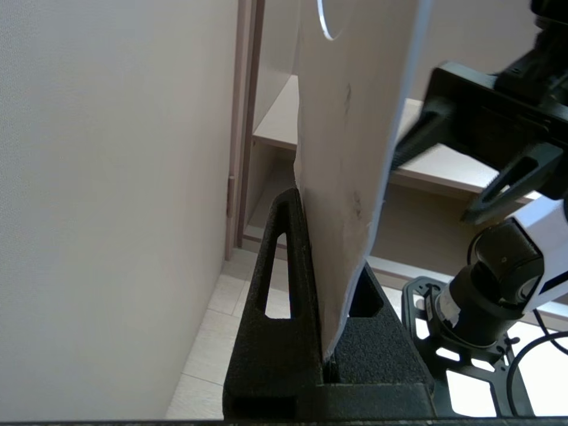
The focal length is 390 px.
Calculate the distance from the surface at (424, 337) to the surface at (448, 161). Give it in meters.
Answer:
0.67 meters
Between the surface at (513, 258) and the surface at (448, 161), which is further from where the shot was taken?
Answer:
The surface at (448, 161)
Camera-to-surface at (81, 382) range (meters)?
Answer:
0.42 meters
How far does the camera sit from the surface at (244, 179) (meters)?
Answer:
1.05 meters
I want to know how far the surface at (234, 192) is from the surface at (244, 179). Give it in meters.
Answer:
0.06 meters
Hey, which is nearer the camera, the surface at (234, 192) or the surface at (469, 371)?
Answer:
The surface at (469, 371)
What's the z-distance of the surface at (424, 337) from the camera (meters)?
Answer:
0.51 meters
Estimate, in the real 3D scene, the distance from the surface at (469, 371) to the surface at (81, 382). Give it in meters.
Answer:
0.46 meters
